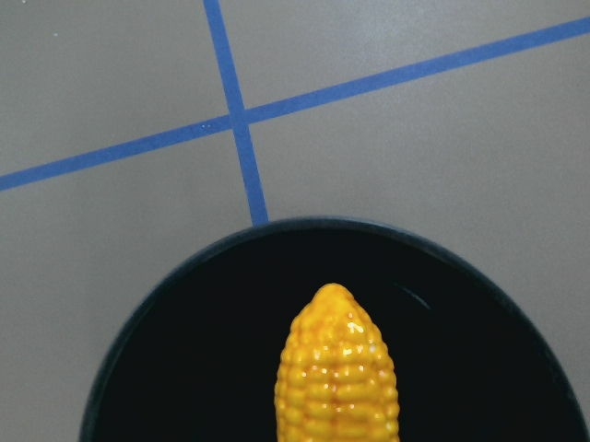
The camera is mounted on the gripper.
For the spot at pixel (27, 406) versus the spot at pixel (55, 29), closer to the camera is the spot at pixel (27, 406).
The segment joining the spot at pixel (35, 192) and the spot at pixel (27, 406) has a length of 12.8 cm.
The segment joining the spot at pixel (186, 194) and the spot at pixel (55, 29) has a length of 15.7 cm.
The picture puts the spot at pixel (49, 140) at a depth of 27.6 cm.
The picture puts the spot at pixel (35, 192) at a depth of 27.0 cm.
The camera depth at the spot at pixel (186, 194) is 25.8 cm.
